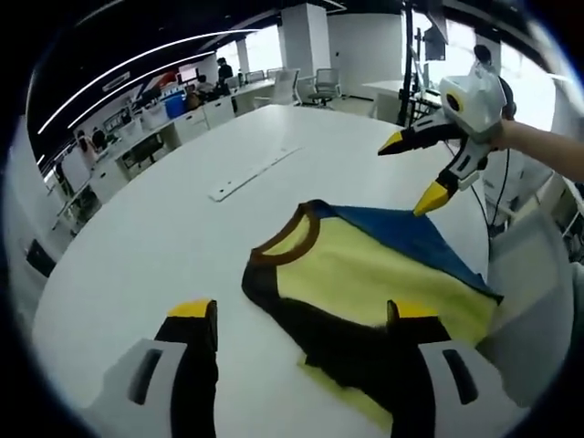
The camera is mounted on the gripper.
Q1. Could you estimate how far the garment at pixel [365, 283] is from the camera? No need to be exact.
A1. 0.25 meters

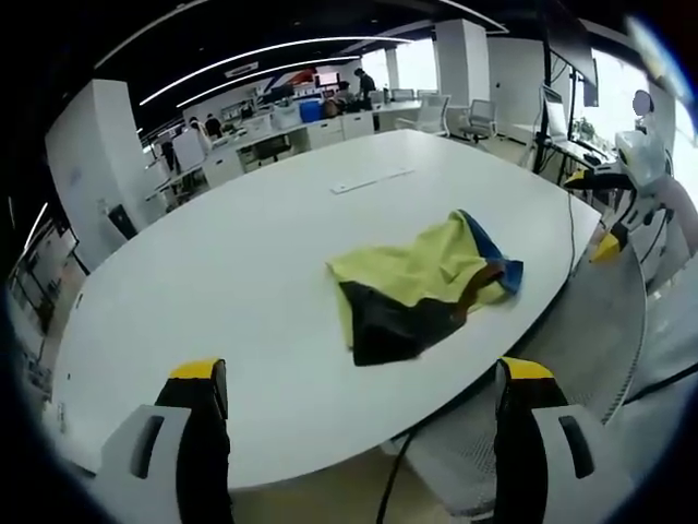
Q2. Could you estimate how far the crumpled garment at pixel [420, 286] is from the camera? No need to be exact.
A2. 0.34 meters

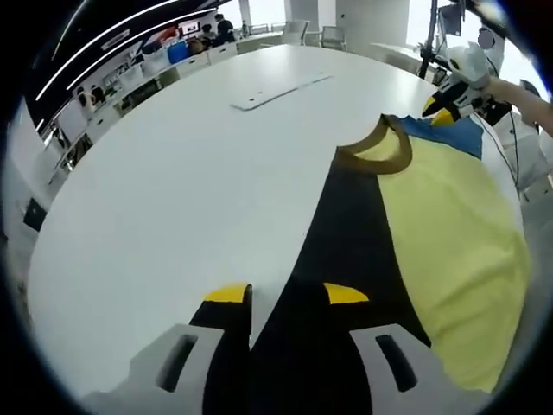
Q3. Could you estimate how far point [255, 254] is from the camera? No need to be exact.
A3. 0.14 meters

